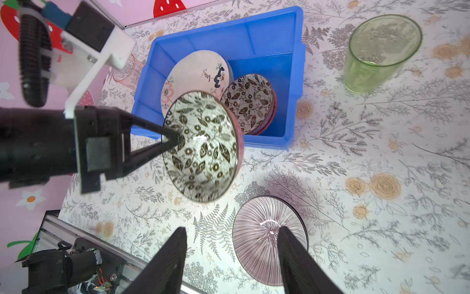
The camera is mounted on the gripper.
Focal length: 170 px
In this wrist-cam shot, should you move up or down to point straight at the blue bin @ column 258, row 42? Up.
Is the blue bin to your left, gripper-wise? No.
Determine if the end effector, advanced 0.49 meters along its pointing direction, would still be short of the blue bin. No.
